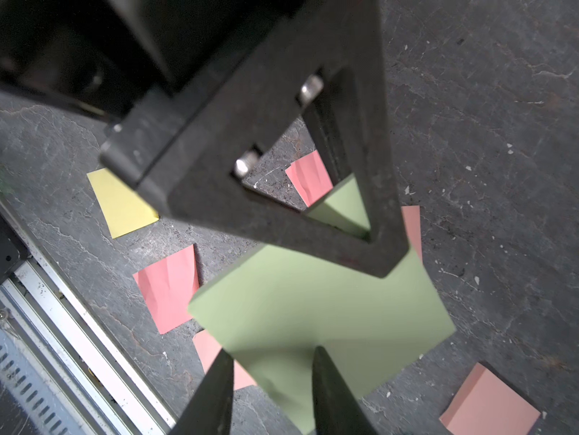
<question>Could you work out how far sideways the hand needs to shift to line up with the thin green page? Give it in cm.</question>
<answer>Right by 0.3 cm.</answer>
<question>Along the gripper frame's vertical axis, how far is the thin green page from where the gripper points?
(A) up by 2.5 cm
(B) down by 2.5 cm</question>
<answer>(A)</answer>
